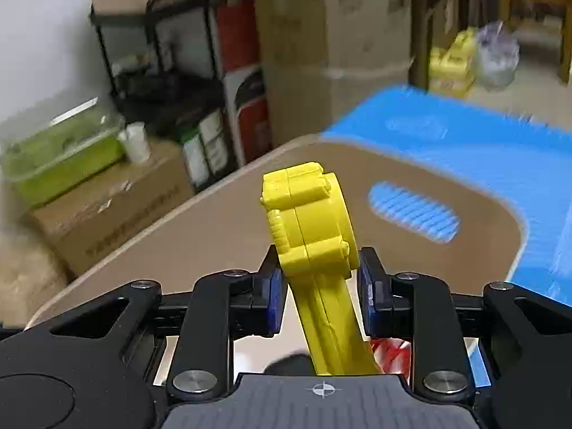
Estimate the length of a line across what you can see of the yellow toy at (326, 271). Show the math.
Real span: about 2.1 cm
Edges: (289, 283), (358, 262)
Apparent span = sqrt((358 - 289)^2 + (283 - 262)^2) = 72 px
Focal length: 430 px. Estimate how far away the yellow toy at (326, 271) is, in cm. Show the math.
Distance from the camera = focal length * real span / apparent span = 430 * 2.1 / 72 = 12.5 cm
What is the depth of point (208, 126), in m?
1.147
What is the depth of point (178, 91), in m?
1.096
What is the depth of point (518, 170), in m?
0.490
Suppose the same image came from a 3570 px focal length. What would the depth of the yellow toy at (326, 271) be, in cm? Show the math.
Distance from the camera = focal length * real span / apparent span = 3570 * 2.1 / 72 = 104.1 cm
